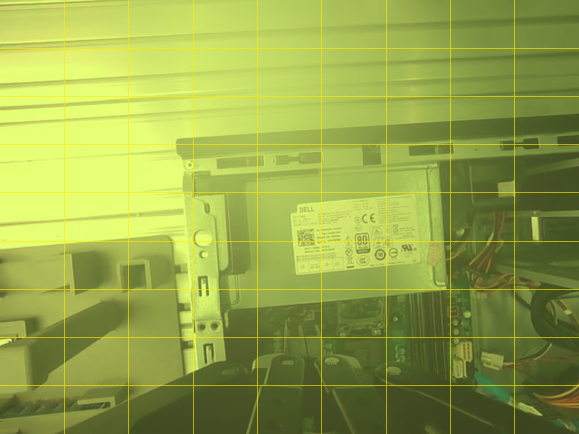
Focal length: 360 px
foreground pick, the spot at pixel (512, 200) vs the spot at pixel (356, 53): spot at pixel (512, 200)
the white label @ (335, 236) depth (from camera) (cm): 22
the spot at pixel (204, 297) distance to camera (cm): 20
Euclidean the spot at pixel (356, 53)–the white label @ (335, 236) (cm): 25
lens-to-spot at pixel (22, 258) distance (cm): 36
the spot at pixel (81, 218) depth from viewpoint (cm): 37
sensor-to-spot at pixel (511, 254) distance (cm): 37
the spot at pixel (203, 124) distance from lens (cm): 37
